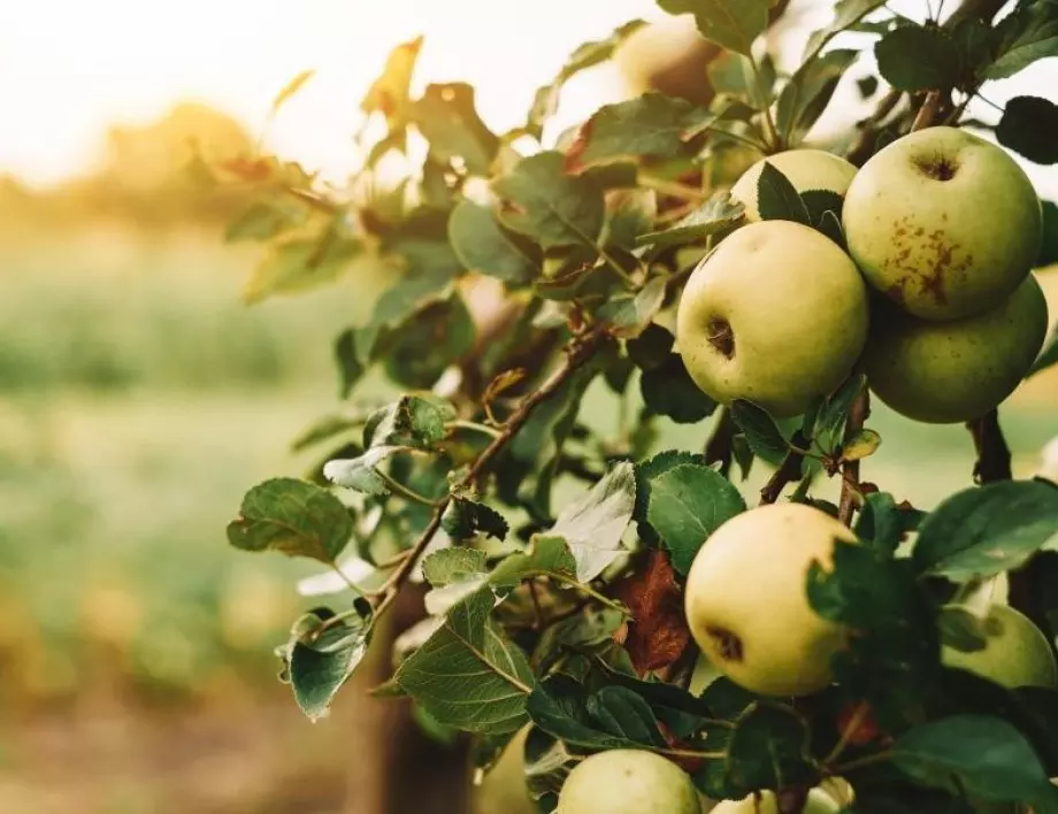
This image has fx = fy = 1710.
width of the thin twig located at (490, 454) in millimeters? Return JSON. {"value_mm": 6}
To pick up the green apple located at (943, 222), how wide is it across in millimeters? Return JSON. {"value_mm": 70}
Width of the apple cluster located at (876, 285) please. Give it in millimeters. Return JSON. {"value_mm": 142}
